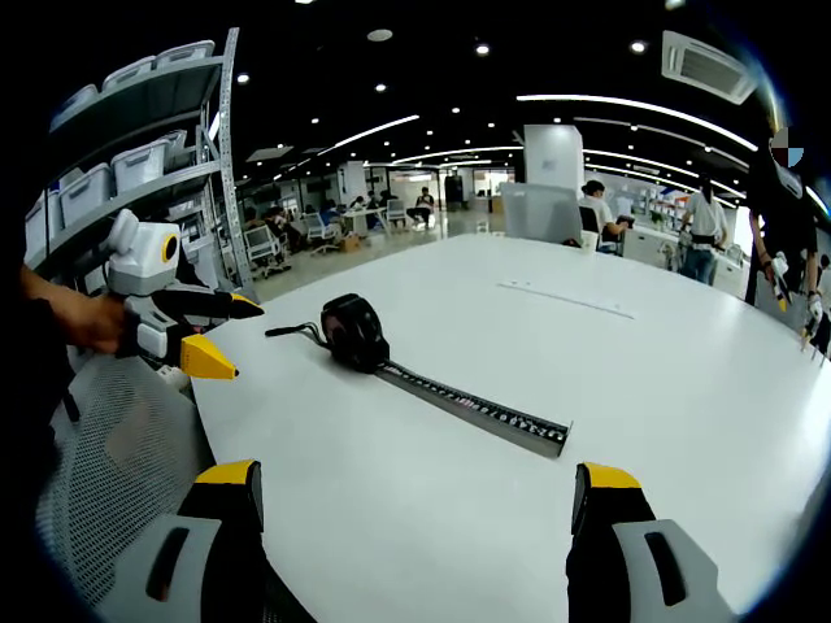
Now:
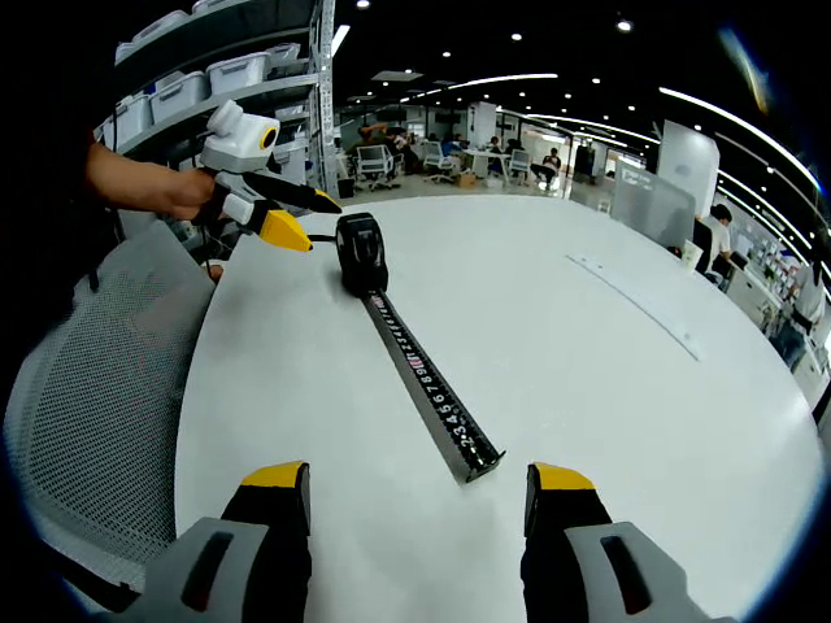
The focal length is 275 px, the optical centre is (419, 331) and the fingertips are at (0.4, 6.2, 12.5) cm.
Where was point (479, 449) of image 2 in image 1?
[553, 432]
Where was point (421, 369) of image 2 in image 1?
[474, 405]
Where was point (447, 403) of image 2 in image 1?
[510, 417]
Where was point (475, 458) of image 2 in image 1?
[556, 438]
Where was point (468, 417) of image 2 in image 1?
[531, 418]
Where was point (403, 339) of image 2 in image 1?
[441, 391]
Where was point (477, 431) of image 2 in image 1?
[544, 422]
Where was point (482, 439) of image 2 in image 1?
[550, 425]
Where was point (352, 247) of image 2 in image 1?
[355, 329]
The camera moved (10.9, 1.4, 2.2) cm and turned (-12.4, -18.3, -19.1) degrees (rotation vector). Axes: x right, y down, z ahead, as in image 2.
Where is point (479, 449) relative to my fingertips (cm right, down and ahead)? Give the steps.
Same point in image 1: (553, 432)
Lens distortion: too large to triangulate
Estimated depth ≈ 15.8 cm
Right of the camera ≈ 3.7 cm
Down from the camera ≈ 7.4 cm
From the fingertips = (right, down, depth) - fingertips = (3.7, 7.4, 15.8) - (0.4, 6.2, 12.5) = (3.3, 1.2, 3.3) cm
Would closing now pinch that exact spot? no
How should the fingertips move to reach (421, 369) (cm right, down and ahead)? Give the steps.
Same point in image 1: (474, 405)
Lens distortion: small
Corrected for the turn = (474, 405) rotated by (12.4, 18.3, 19.1) degrees = (548, 379)
Parallax in x = 548 - 421 = 127 px
Pixels from centre = 548 - 419 = 129 px
Depth = (focal length × move right - pixels from centre × move ahead) / parallax = (275 × 10.9 - 129 × 2.2) / 127 = (2997.5 - 283.8) / 127 = 2713.7 / 127 = 21.4 cm
Right of the camera = (x - centre x) × depth / focal length = (421 - 419) × 21.4 / 275 = 0.2 cm
Down from the camera = (y - centre y) × depth / focal length = (369 - 331) × 21.4 / 275 = 3.0 cm
From the fingertips = (right, down, depth) - fingertips = (0.2, 3.0, 21.4) - (0.4, 6.2, 12.5) = (-0.2, -3.2, 8.9) cm
Would closing now pinch that exact spot? no
